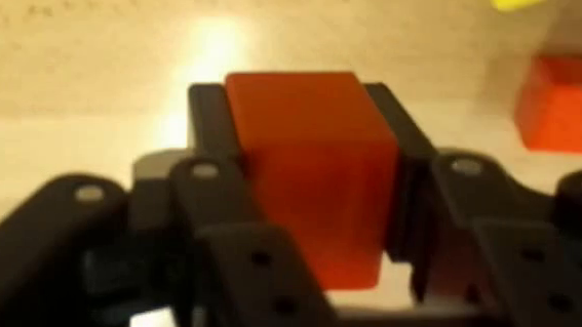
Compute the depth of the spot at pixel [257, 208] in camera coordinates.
Roughly 11.6cm.
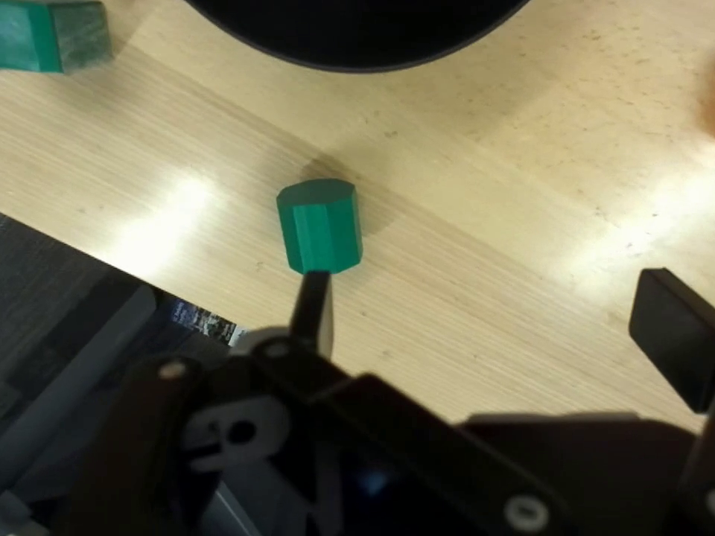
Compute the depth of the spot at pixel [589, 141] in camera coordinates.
Roughly 26.1cm.
